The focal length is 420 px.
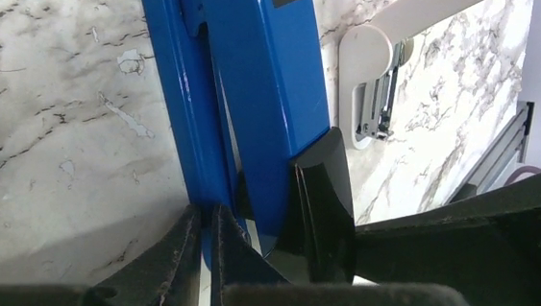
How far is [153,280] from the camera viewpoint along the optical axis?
3.08 inches

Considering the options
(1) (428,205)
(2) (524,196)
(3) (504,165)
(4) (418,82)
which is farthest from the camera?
(3) (504,165)

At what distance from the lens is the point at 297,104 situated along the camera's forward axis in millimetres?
114

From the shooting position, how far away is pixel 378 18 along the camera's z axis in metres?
0.188

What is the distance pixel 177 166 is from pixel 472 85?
0.335 metres

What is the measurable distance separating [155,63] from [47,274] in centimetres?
6.9

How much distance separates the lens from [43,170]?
104 millimetres

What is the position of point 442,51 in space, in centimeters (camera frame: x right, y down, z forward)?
(12.2, -7.3, 31.3)

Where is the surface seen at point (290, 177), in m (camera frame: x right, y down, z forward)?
(0.005, 0.007, 0.117)

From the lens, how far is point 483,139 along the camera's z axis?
0.470 metres

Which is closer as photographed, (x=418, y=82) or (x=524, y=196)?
(x=524, y=196)

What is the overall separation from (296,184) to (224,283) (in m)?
0.044

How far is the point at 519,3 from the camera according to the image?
1.490 ft

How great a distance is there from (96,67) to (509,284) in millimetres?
139

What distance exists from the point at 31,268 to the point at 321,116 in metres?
0.092

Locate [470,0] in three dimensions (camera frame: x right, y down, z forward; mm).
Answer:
(74, -57, 164)

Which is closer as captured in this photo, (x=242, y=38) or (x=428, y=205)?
(x=242, y=38)

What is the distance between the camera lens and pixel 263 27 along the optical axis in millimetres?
101

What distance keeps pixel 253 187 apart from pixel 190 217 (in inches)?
0.84

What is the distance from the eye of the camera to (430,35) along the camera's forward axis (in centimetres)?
29.1

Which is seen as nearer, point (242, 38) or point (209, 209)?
point (242, 38)

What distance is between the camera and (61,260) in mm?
112

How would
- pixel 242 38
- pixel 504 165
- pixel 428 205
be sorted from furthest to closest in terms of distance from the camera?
pixel 504 165
pixel 428 205
pixel 242 38
